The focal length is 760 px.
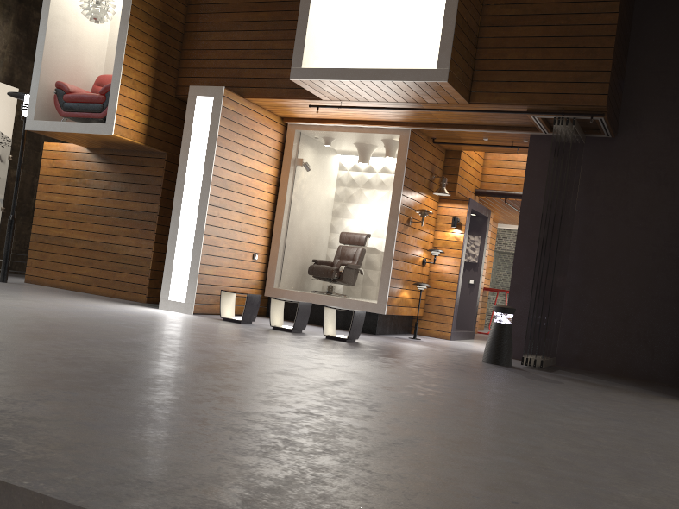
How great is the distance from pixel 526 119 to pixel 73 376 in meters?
7.11

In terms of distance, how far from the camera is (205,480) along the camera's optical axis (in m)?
2.58

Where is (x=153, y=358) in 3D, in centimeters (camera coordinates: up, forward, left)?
(-74, 542, 133)

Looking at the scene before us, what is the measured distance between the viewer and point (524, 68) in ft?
29.8

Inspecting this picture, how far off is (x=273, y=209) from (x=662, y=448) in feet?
26.4

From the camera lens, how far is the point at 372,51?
10.8m

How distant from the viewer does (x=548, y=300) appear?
9.25m

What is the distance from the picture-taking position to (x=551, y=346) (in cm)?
939

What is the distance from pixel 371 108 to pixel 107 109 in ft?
11.8

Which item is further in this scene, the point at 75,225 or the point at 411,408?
the point at 75,225

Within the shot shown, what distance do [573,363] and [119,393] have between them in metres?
7.33

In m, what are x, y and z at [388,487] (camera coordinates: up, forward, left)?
(-0.86, 2.81, -0.18)

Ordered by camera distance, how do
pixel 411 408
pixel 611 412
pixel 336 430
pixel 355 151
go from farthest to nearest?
pixel 355 151 → pixel 611 412 → pixel 411 408 → pixel 336 430

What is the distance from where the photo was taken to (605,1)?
879 cm

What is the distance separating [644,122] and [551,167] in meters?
1.59

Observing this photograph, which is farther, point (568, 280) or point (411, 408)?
point (568, 280)

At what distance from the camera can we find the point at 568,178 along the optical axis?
9.06 m

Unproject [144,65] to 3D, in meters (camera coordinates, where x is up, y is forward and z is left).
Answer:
(2.59, 10.56, 2.68)

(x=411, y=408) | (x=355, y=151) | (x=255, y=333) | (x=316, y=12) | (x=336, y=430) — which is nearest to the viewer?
(x=336, y=430)

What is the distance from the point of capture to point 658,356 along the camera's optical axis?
949 cm

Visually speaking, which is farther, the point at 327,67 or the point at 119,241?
the point at 119,241

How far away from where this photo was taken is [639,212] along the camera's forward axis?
383 inches

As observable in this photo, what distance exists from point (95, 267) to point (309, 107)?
4.14m
